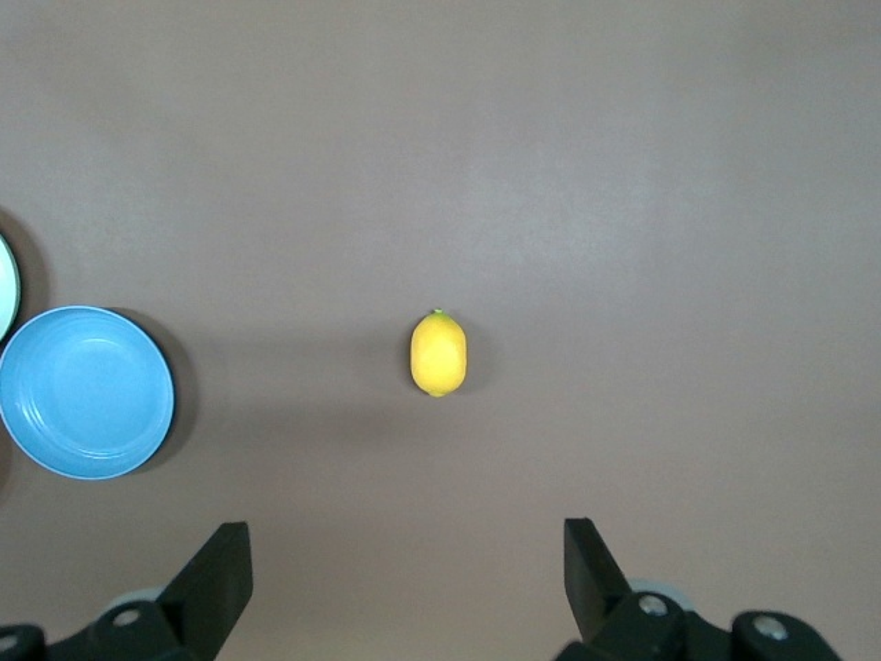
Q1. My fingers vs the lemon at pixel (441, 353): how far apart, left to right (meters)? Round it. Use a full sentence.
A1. The sideways correction needed to align the end effector with the lemon at pixel (441, 353) is 0.01 m right.

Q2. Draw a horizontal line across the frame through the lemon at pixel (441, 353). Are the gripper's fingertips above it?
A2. No.

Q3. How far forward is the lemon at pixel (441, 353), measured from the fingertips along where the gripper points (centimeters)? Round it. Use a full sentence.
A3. The remaining forward travel before the fingers are even with the lemon at pixel (441, 353) is 38 cm.

